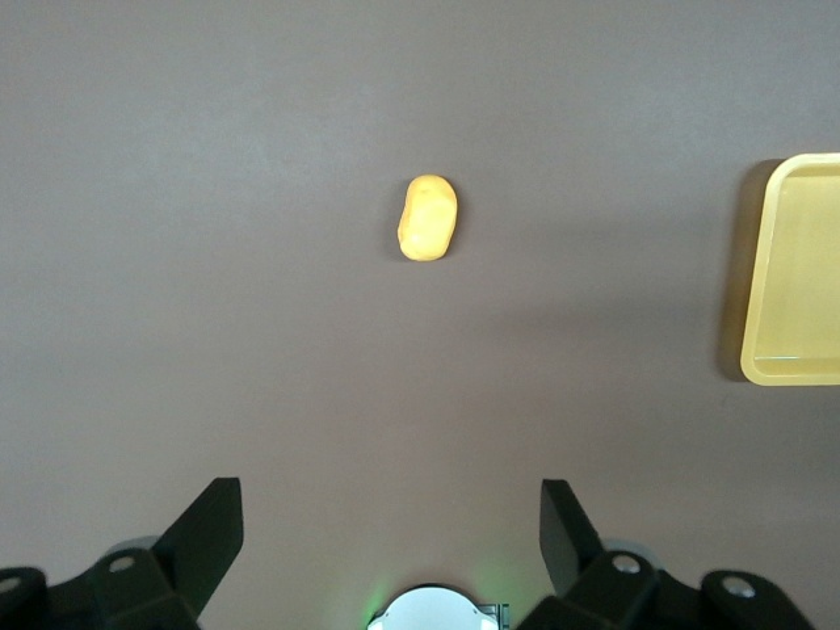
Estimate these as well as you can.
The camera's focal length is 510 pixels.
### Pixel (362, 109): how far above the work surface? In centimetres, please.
0.0 centimeters.

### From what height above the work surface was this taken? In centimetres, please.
58.8 centimeters.

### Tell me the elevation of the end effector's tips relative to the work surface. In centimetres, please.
44.5 centimeters.

